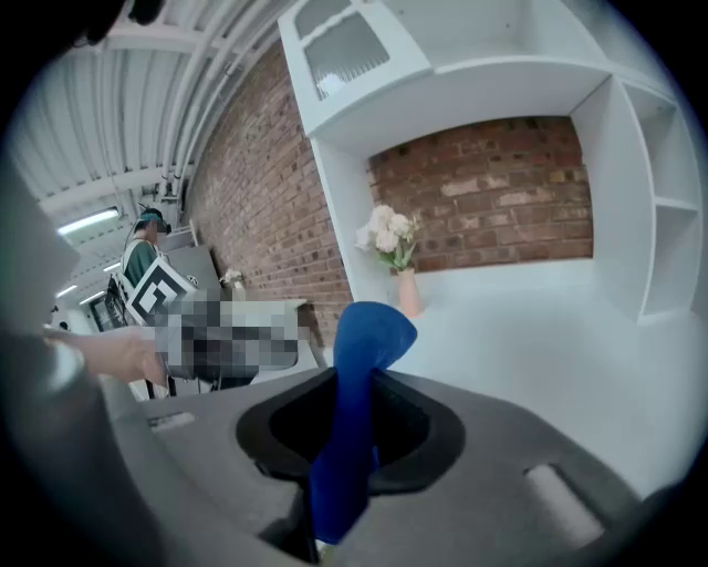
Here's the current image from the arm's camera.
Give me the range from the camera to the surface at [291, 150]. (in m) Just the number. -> 0.694
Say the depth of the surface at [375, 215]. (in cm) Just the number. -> 37.1
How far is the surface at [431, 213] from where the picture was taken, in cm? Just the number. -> 51.9
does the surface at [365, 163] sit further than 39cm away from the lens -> yes
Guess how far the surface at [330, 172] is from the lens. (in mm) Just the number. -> 355
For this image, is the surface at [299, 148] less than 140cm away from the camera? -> yes
